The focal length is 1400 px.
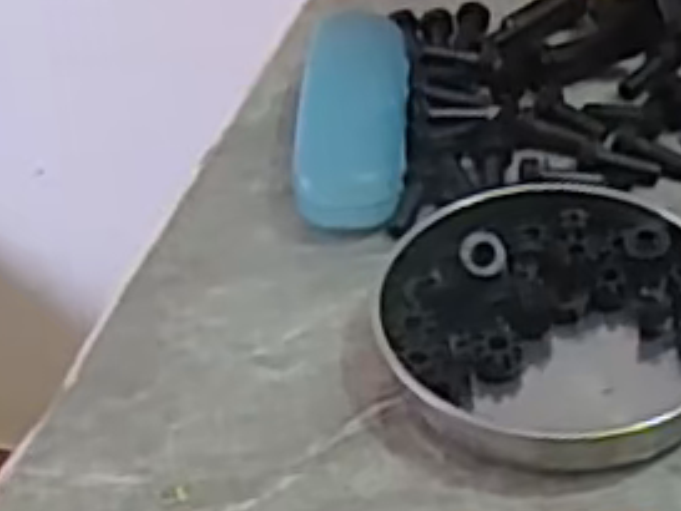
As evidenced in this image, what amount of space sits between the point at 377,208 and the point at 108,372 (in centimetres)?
13.4

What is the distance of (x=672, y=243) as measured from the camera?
56.8 cm

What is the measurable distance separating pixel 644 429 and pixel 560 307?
7.0 centimetres

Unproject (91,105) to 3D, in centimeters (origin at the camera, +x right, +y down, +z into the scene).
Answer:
(-20.2, -12.2, 115.4)

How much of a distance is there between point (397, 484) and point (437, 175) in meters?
0.179

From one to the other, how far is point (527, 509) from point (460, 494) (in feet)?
0.081

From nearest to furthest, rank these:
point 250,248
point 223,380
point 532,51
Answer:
point 223,380 < point 250,248 < point 532,51

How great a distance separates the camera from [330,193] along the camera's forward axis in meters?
0.608

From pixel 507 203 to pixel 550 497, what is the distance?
0.144m

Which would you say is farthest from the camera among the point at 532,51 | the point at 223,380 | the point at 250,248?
the point at 532,51

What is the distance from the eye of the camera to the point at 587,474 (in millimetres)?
500

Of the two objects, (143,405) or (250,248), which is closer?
(143,405)

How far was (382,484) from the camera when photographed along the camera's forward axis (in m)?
0.504

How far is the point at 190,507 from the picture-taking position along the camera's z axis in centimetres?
50.5

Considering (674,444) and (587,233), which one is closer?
(674,444)

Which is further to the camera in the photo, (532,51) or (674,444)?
(532,51)

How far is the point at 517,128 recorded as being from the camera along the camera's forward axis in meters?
0.653

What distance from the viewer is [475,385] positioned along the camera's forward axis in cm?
54.5

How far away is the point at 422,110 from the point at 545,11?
0.372 ft

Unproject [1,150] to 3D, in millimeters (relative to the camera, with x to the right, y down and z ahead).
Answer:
(-282, -88, 1193)

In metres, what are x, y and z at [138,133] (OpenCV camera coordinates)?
(-0.163, -0.100, 1.149)

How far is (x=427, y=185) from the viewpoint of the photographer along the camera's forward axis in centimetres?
63.1

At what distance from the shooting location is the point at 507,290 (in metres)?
0.556
